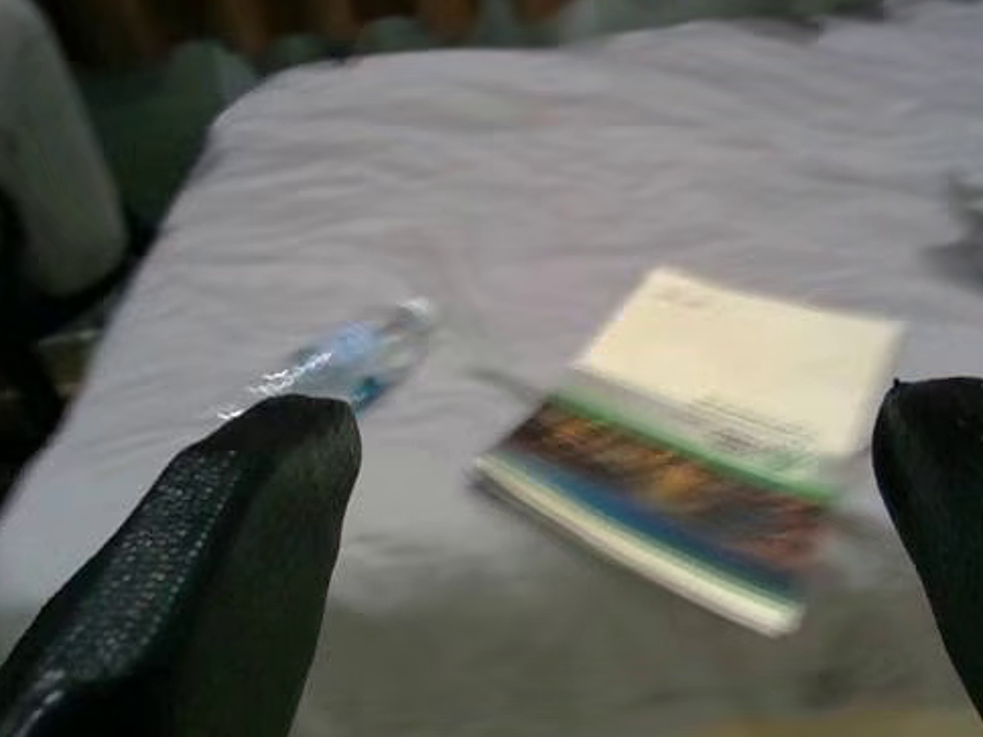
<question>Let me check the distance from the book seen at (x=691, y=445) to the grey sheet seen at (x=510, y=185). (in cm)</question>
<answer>45.6</answer>
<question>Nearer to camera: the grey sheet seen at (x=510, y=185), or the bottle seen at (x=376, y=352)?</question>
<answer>bottle</answer>
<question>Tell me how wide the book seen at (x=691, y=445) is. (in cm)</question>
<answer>20.7</answer>
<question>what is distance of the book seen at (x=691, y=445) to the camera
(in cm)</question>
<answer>55.4</answer>
